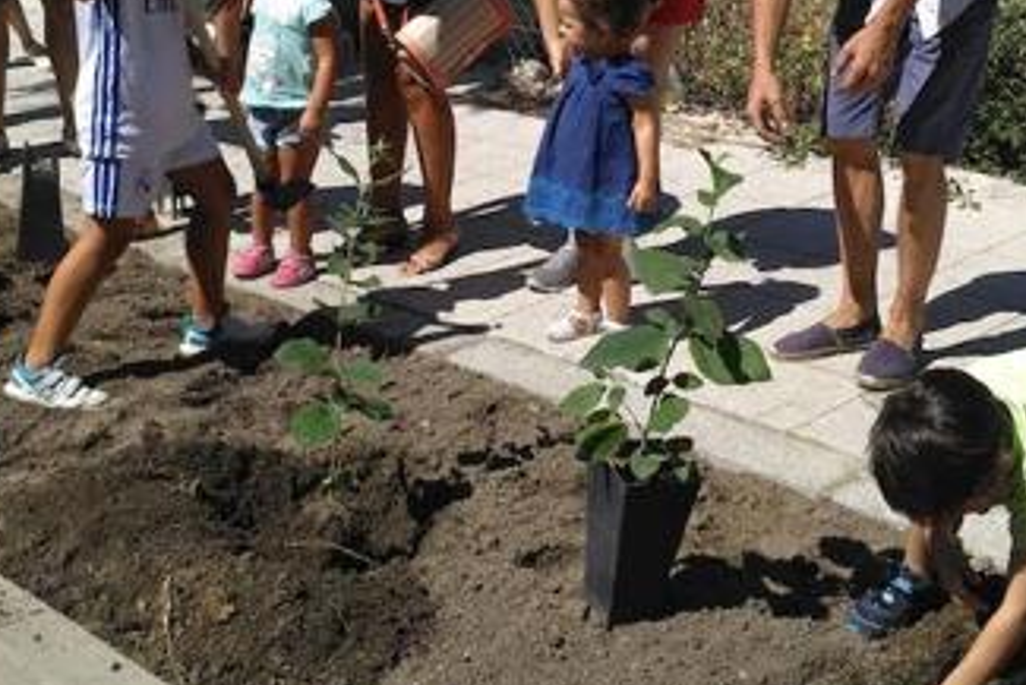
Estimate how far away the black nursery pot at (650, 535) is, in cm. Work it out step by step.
Edge pixels: (608, 463), (608, 626)
Actual size ≈ 32.0 cm
Apparent size = 626 − 463 = 163 px
Focal length ≈ 1780 px
Distance from the camera = focal length × actual size / apparent size = 1780 × 32.0 / 163 = 349.4 cm
